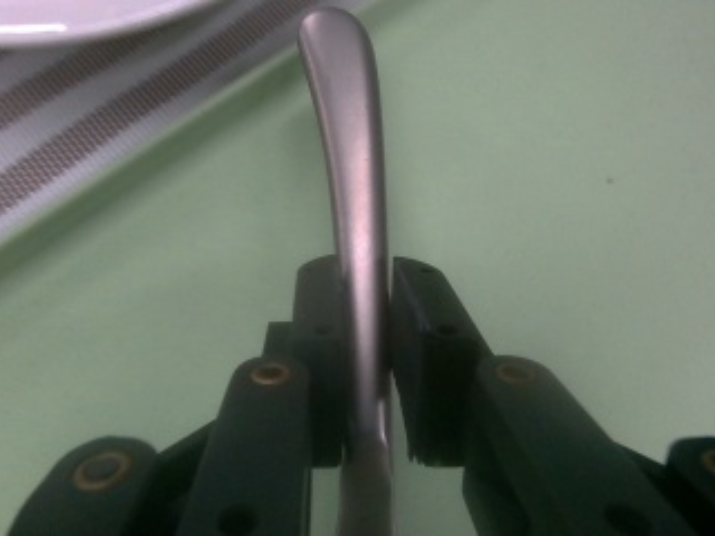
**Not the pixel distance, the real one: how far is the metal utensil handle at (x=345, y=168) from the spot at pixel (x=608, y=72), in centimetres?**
Straight line: 12.8cm.

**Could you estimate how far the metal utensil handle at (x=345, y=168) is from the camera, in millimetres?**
I'd estimate 99mm.

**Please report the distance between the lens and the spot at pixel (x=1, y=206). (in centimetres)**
About 13.1cm.

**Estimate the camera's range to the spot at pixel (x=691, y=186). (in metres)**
About 0.169m.

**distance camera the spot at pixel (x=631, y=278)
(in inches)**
6.1in, roughly.

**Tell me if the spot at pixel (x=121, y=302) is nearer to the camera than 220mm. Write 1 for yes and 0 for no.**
1

